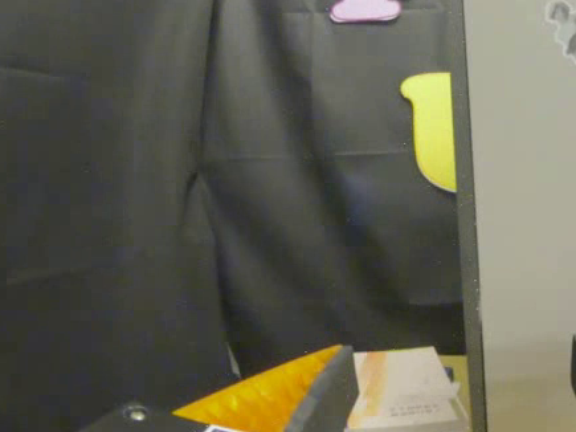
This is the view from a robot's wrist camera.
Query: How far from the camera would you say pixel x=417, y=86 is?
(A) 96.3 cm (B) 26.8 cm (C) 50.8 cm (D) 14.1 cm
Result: A
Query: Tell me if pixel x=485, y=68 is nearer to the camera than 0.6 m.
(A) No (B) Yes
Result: B
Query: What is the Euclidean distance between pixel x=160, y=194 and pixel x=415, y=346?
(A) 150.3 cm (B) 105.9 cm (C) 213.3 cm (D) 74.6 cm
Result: D
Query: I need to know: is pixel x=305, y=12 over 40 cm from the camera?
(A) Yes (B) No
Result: A
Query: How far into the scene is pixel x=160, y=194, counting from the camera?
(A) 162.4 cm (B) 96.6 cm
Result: B
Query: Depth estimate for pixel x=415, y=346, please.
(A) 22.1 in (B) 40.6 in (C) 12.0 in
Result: B
